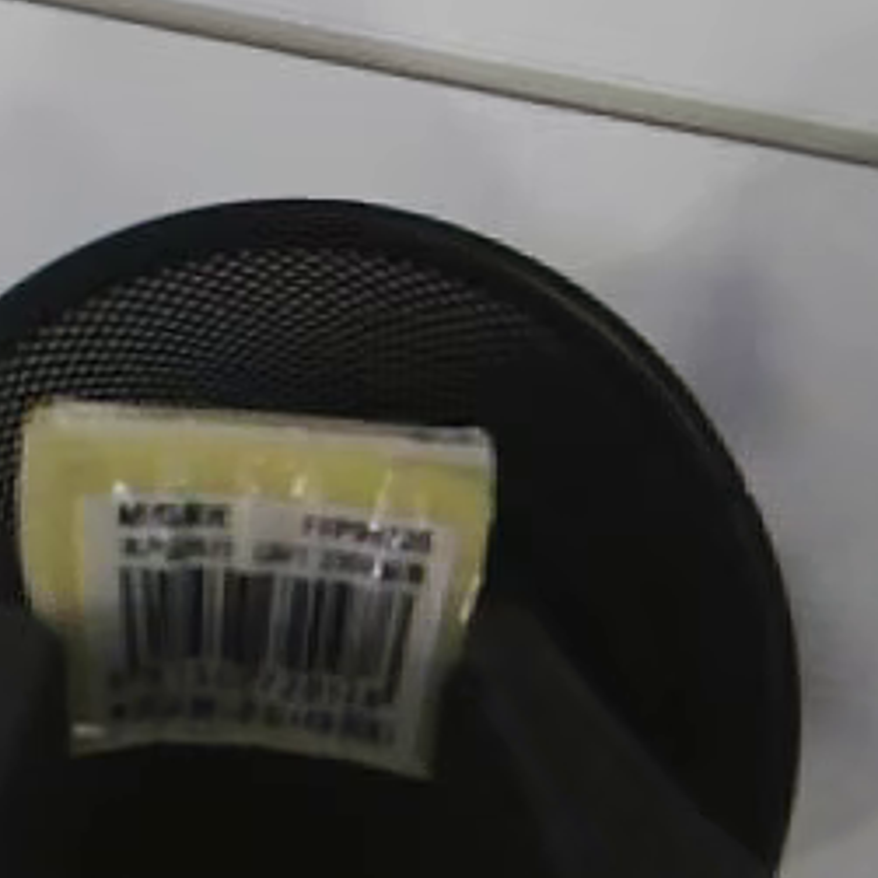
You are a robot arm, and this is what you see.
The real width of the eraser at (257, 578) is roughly 30 millimetres.
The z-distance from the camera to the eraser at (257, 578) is 110 millimetres.
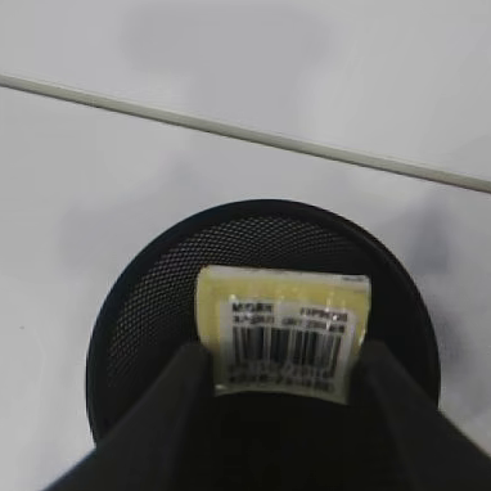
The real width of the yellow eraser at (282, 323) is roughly 29 millimetres.
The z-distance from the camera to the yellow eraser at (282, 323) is 111 millimetres.
